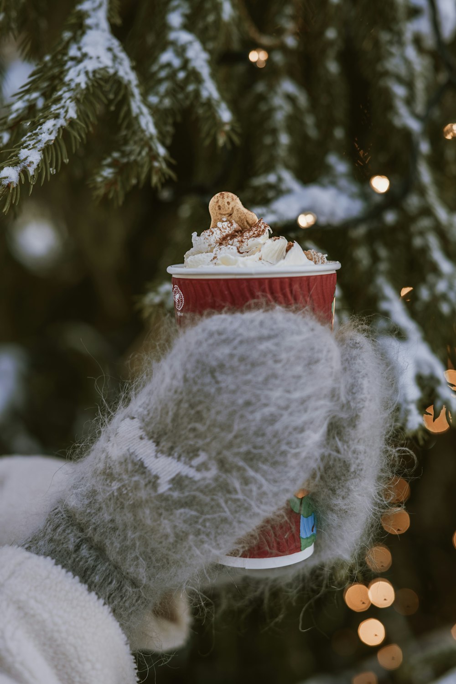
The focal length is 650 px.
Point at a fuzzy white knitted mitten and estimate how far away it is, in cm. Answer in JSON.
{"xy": [202, 456], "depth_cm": 30.7}
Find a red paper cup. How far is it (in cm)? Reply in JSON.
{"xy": [240, 294], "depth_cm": 33.5}
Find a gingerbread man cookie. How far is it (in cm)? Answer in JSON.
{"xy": [230, 210], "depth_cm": 37.8}
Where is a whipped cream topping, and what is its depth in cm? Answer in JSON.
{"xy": [245, 248], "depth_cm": 36.3}
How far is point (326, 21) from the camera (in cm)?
49.6
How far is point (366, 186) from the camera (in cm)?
50.7
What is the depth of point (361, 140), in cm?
52.9
